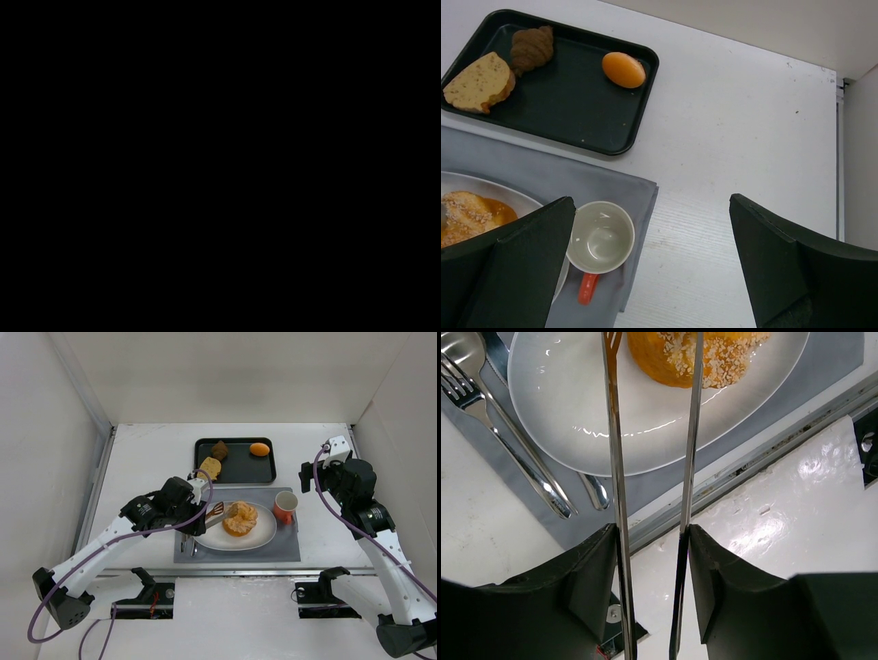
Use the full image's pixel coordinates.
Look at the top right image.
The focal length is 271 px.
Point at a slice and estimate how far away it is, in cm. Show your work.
Pixel: (478, 82)
Edge pixels: (455, 107), (508, 65)
Size in the image = √((508 - 455)² + (107 - 65)²) = 68 px
True size ≈ 10.7 cm
Distance = focal length × true size / size in the image = 271 × 10.7 / 68 = 42.6 cm
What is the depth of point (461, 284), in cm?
6.7
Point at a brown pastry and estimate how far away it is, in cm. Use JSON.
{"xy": [531, 46], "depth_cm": 46.9}
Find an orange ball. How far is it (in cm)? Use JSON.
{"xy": [623, 70], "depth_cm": 47.1}
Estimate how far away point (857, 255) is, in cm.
6.4
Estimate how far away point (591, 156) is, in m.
0.448
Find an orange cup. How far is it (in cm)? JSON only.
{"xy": [601, 236], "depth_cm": 35.3}
